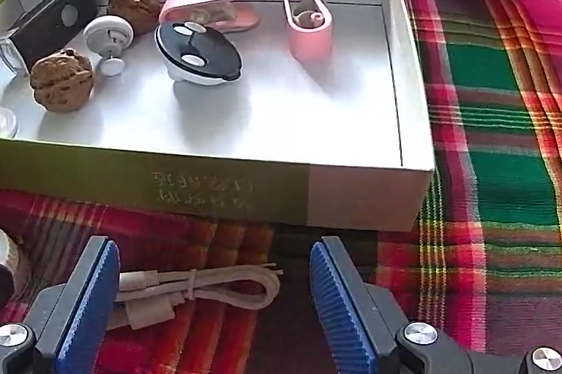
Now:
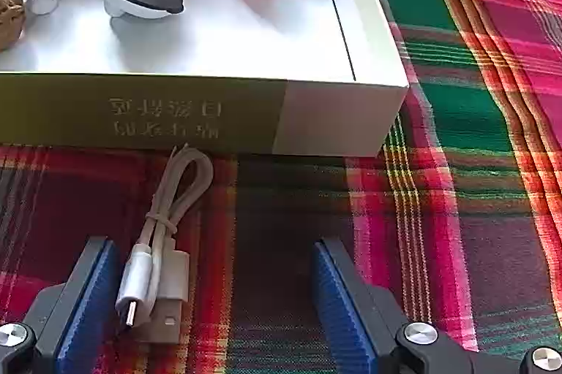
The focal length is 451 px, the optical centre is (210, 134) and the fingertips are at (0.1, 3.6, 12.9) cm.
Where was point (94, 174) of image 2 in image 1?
[142, 234]
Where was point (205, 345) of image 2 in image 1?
out of view
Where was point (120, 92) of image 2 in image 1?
[161, 167]
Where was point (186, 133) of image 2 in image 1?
[224, 204]
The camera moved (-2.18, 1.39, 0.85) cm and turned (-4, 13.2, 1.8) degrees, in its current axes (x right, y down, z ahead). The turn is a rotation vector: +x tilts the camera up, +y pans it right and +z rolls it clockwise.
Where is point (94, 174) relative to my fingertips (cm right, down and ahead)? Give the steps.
Match in image 1: (142, 234)
Lens distortion: small
Without the rotation = (142, 234) rotated by (4, -13.2, -1.8) degrees = (35, 210)
Parallax in x = 35 - 94 = -59 px
Pixels from centre = 35 - 210 = -175 px
Depth = (focal length · move right - pixels from centre · move ahead) / parallax = (451 · (-2.18) - (-175) · 0.85) / (-59) = (-983.18 - (-148.75)) / (-59) = -834.43 / (-59) = 14.1 cm
Right of the camera = (x - centre x) · depth / focal length = (94 - 210) · 14.1 / 451 = -3.6 cm
Down from the camera = (y - centre y) · depth / focal length = (174 - 134) · 14.1 / 451 = 1.3 cm
Offset = (right, down, depth) - fingertips = (-3.6, 1.3, 14.1) - (0.1, 3.6, 12.9) = (-3.7, -2.3, 1.2) cm
Would closing now pinch that exact spot? no
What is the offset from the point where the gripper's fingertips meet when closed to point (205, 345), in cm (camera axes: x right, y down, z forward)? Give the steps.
Match in image 1: out of view, so can't triangulate
Depth by eye ≈ 11.1 cm
Right of the camera ≈ -0.1 cm
Down from the camera ≈ 5.6 cm
Offset = (right, down, depth) - fingertips = (-0.1, 5.6, 11.1) - (0.1, 3.6, 12.9) = (-0.2, 2.0, -1.8) cm
Would closing now pinch that exact spot? maybe
